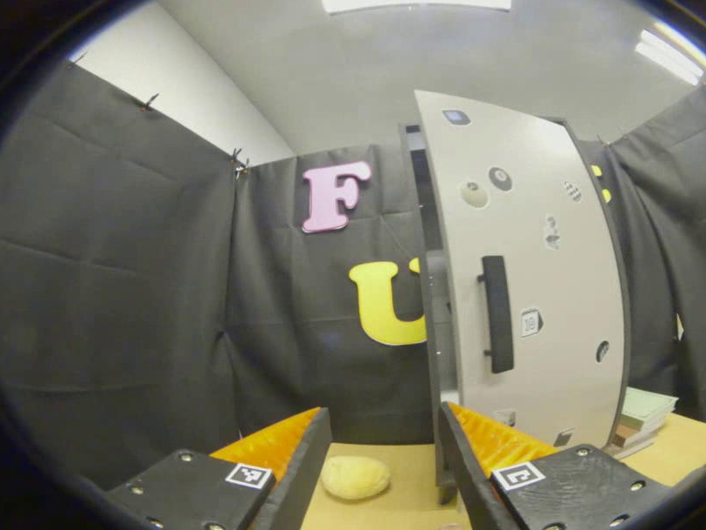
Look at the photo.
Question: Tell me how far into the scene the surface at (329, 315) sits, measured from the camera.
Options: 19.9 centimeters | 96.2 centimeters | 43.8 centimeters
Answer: 19.9 centimeters

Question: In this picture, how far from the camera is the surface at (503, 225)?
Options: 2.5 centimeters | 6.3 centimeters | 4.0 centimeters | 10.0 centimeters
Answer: 10.0 centimeters

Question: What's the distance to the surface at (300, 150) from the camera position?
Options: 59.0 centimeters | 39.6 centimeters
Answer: 59.0 centimeters

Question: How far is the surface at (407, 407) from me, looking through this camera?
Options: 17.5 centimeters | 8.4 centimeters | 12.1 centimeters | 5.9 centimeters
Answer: 17.5 centimeters

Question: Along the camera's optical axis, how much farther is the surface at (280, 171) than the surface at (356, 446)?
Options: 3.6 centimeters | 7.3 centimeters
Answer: 7.3 centimeters

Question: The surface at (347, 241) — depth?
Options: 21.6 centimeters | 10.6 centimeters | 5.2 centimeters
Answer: 21.6 centimeters

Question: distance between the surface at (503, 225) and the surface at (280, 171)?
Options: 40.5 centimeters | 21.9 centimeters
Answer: 21.9 centimeters

